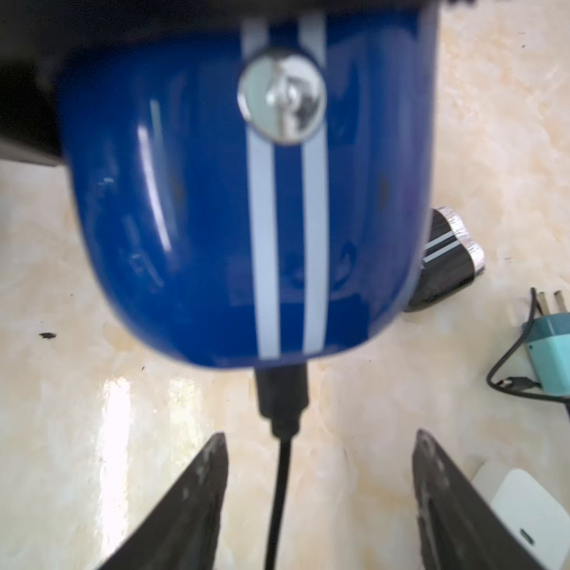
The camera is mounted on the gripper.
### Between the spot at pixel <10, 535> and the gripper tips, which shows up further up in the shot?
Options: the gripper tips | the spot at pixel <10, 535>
the gripper tips

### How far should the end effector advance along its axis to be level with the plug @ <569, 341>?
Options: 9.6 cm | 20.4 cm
9.6 cm

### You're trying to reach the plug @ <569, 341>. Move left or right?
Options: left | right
right

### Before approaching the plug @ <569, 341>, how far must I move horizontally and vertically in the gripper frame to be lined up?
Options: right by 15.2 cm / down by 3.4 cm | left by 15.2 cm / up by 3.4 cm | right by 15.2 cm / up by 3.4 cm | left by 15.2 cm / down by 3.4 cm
right by 15.2 cm / down by 3.4 cm

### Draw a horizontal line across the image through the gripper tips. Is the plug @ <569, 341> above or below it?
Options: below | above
above

